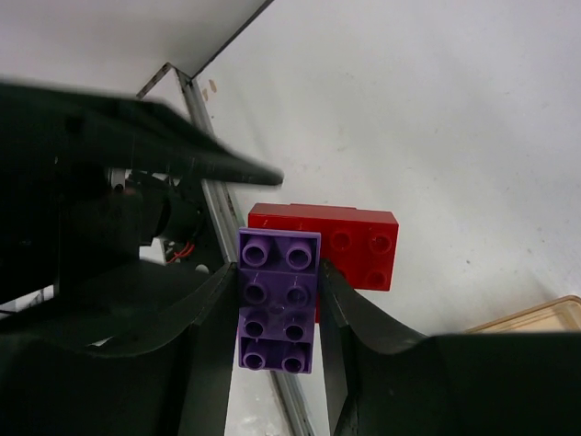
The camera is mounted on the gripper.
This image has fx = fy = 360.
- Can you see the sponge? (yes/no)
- no
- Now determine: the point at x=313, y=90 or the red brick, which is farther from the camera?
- The point at x=313, y=90 is further away.
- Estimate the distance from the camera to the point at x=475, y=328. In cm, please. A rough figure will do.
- It's 31 cm away.
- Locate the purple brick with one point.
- x=279, y=300
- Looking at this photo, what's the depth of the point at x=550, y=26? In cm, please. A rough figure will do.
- Close to 33 cm.
